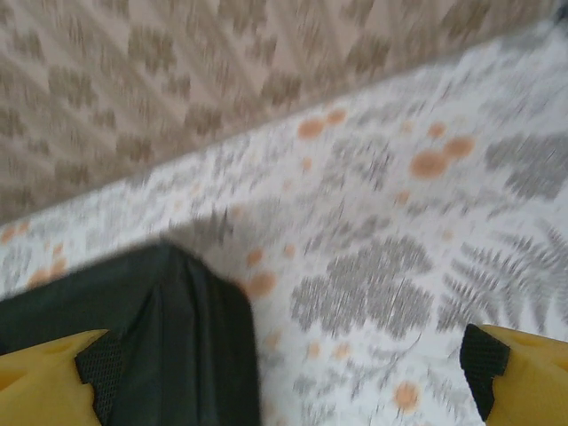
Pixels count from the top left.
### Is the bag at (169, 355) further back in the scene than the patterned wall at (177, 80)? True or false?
False.

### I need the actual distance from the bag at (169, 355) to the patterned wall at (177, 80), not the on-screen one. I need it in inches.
Roughly 15.7in in a straight line.

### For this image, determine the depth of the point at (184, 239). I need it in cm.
It's 48.8cm away.

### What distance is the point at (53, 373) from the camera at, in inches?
I'd say 2.7in.

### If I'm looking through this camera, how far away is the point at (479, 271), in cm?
32.9cm, roughly.

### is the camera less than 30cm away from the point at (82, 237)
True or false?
False.

